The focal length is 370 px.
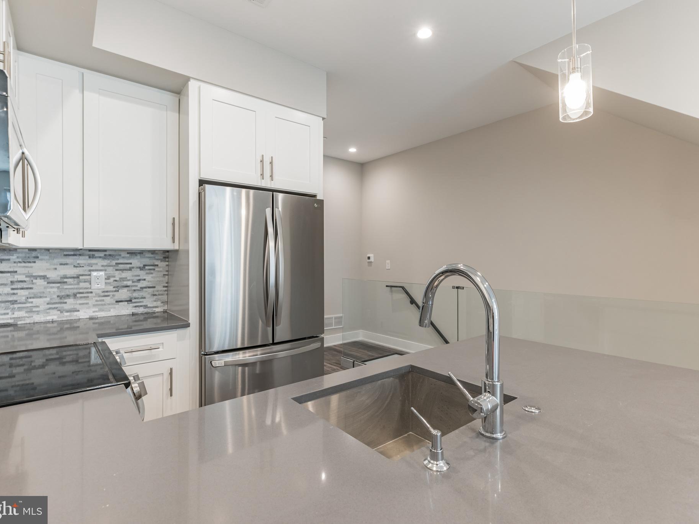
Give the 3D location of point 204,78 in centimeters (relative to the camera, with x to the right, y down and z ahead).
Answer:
(-85, -109, 221)

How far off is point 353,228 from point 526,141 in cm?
258

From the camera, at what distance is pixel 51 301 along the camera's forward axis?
7.22 ft

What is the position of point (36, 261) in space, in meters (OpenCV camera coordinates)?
(-1.80, 0.00, 2.17)

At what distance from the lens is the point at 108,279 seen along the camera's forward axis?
238 centimetres

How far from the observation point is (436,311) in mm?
3233

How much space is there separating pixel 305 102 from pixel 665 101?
217 cm

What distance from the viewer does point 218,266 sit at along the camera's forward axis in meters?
2.16

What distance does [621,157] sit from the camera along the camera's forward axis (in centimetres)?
296

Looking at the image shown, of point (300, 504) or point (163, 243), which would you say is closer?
point (300, 504)

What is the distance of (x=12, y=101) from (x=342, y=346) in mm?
2841

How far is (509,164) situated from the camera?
3.74 meters

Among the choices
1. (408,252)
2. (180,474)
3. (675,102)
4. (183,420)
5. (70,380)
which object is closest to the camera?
(180,474)

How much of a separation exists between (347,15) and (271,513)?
2422mm

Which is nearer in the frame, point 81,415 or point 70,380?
point 81,415

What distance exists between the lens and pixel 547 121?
3.43 m

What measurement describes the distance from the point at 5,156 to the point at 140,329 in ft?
4.13

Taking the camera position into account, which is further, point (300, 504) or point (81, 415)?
point (81, 415)

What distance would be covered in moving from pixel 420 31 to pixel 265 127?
1144 mm

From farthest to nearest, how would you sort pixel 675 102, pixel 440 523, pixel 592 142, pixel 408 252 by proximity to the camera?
1. pixel 408 252
2. pixel 592 142
3. pixel 675 102
4. pixel 440 523

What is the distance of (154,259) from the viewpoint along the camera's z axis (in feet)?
8.35

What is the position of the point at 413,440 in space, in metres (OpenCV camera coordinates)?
(0.21, 0.59, 1.23)

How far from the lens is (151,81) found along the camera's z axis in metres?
2.24
